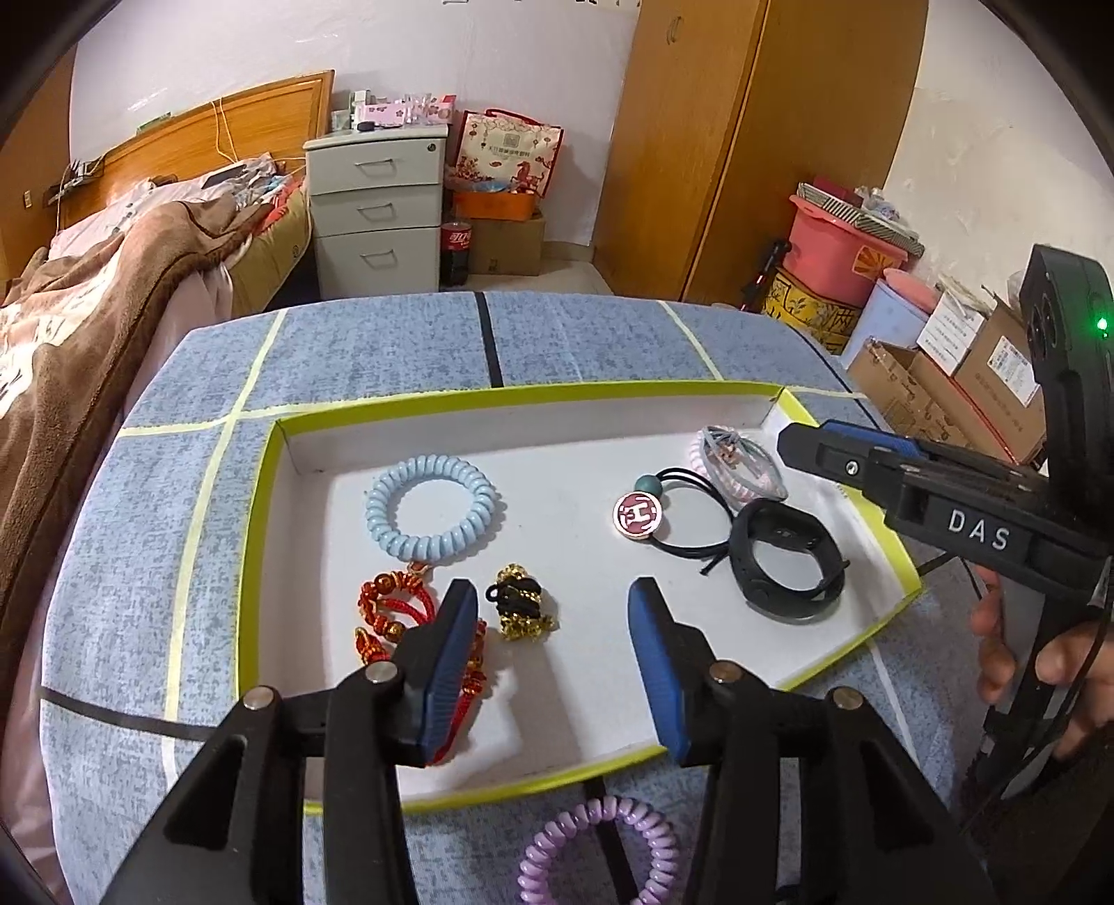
(1) How wide does the hand have to open to take the round charm at (636, 516)? Tell me briefly.
Solution: I'd put it at 0.022 meters.
